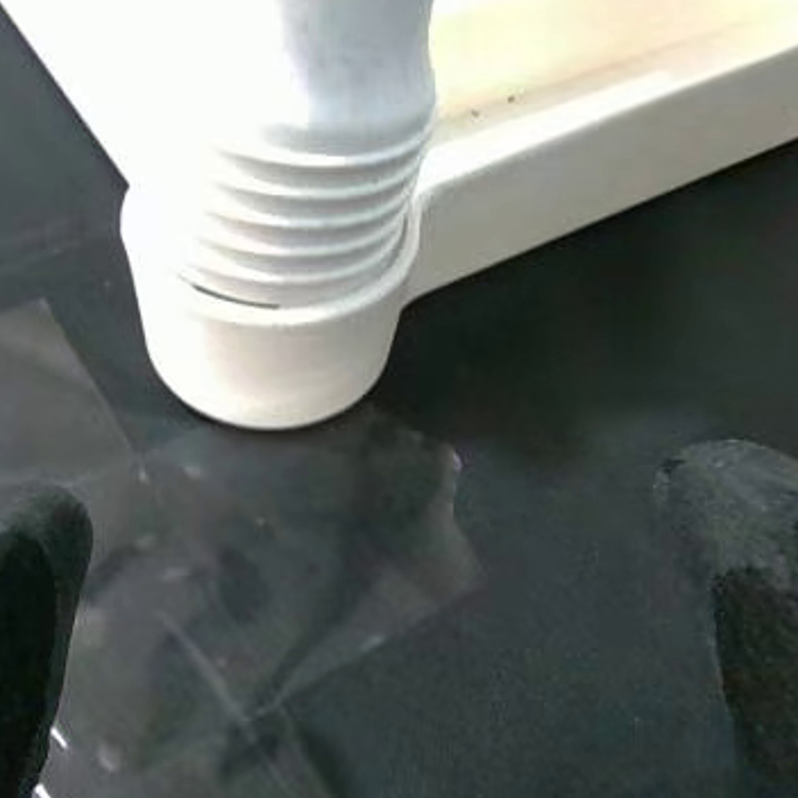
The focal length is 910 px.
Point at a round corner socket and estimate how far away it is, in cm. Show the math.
Location: (250, 366)
Edges: (138, 306), (396, 326)
Size in pixels = √((396 - 138)² + (326 - 306)²) = 259 px
Actual size ≈ 4.6 cm
Distance from the camera = focal length × actual size / size in pixels = 910 × 4.6 / 259 = 16.2 cm
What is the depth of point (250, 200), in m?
0.13
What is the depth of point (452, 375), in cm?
18.1
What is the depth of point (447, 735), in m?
0.14
